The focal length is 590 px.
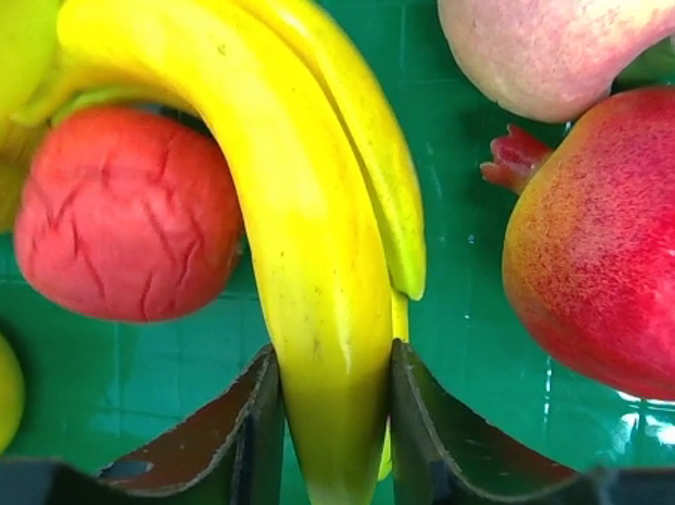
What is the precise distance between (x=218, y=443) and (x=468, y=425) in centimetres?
3.9

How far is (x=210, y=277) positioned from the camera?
176 mm

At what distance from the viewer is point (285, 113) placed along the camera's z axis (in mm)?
131

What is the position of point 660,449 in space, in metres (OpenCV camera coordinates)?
(0.103, 0.062, 0.179)

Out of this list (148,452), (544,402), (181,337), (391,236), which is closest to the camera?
(148,452)

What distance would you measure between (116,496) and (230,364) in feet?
0.603

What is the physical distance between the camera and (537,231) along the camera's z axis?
0.432 feet

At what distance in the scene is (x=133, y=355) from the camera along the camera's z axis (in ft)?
0.758

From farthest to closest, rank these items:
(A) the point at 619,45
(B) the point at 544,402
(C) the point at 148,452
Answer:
(B) the point at 544,402
(A) the point at 619,45
(C) the point at 148,452

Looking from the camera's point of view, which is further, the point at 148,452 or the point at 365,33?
the point at 365,33

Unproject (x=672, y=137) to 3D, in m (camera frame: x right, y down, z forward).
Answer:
(0.067, -0.023, 0.116)

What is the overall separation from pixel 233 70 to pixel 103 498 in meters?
0.114

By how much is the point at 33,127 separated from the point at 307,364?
12.1 centimetres

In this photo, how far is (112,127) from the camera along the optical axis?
0.536ft

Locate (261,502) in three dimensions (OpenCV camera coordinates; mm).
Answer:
(-10, 34, 77)

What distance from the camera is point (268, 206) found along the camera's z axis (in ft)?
0.426

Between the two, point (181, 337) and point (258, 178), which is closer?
point (258, 178)

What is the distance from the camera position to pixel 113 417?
0.236 m

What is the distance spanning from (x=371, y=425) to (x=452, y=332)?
74 millimetres

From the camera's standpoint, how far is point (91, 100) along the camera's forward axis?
6.82 inches

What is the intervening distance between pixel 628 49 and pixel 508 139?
3.6 centimetres

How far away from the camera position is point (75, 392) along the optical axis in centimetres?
24.0

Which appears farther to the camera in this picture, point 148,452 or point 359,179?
point 359,179
